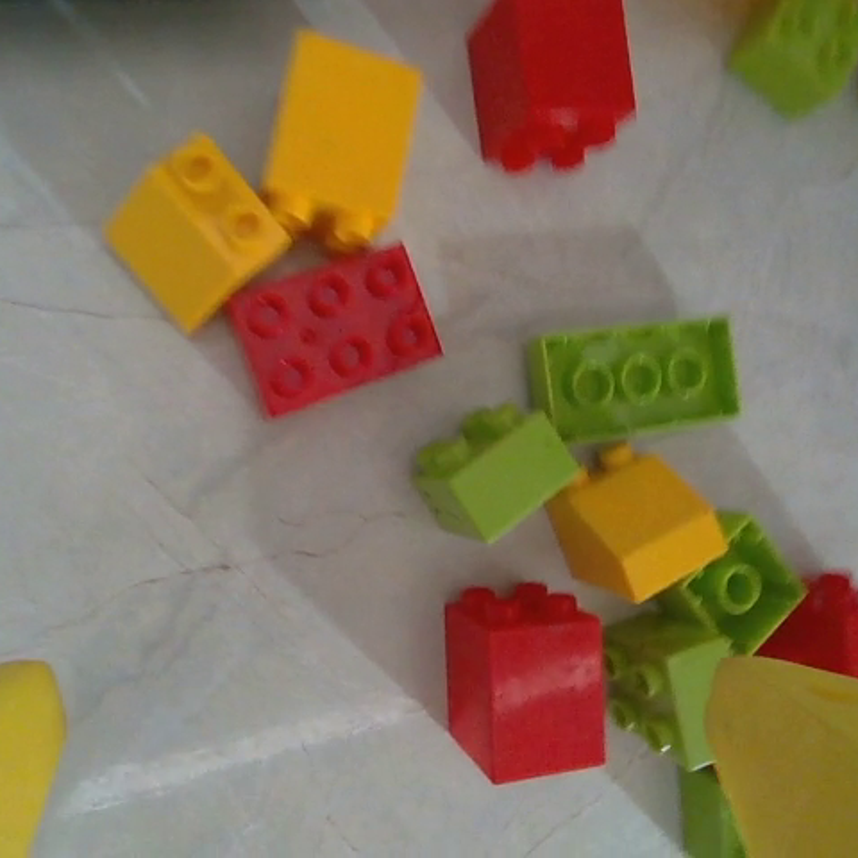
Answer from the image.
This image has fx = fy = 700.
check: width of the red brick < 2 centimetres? no
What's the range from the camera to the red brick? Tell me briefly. In this image, the depth of the red brick is roughly 17.4 centimetres.
